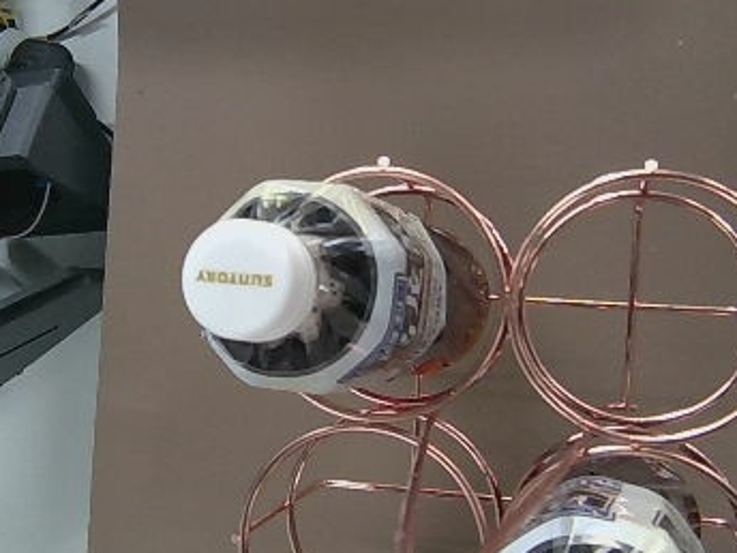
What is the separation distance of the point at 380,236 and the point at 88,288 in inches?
10.67

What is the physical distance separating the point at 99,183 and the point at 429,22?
0.204 metres

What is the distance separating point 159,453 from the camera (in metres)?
0.520

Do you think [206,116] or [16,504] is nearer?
[206,116]

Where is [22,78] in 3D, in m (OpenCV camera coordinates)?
(-0.193, -0.111, 0.547)

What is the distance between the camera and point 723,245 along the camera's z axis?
49.3 cm

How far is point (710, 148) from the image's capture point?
494 mm

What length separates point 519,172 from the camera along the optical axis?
19.84 inches

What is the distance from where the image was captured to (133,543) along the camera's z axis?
520mm

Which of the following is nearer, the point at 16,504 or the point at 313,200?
the point at 313,200

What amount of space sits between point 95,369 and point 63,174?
155 mm

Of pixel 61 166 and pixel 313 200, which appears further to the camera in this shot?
pixel 61 166

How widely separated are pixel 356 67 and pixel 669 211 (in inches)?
6.72

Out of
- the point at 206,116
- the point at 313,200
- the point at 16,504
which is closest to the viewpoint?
the point at 313,200

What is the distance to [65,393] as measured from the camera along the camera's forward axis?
0.627 metres

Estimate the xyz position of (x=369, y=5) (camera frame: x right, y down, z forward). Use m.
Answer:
(0.000, -0.138, 0.514)

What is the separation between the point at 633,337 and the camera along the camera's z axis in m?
0.495

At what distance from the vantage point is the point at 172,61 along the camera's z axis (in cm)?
52.4

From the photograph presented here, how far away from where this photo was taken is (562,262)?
1.643 ft

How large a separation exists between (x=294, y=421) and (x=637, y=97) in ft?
0.770

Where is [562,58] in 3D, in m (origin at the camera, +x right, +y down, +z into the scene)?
(0.095, -0.107, 0.503)

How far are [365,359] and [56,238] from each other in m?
0.377

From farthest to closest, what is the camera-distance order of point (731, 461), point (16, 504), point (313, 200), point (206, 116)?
point (16, 504), point (206, 116), point (731, 461), point (313, 200)
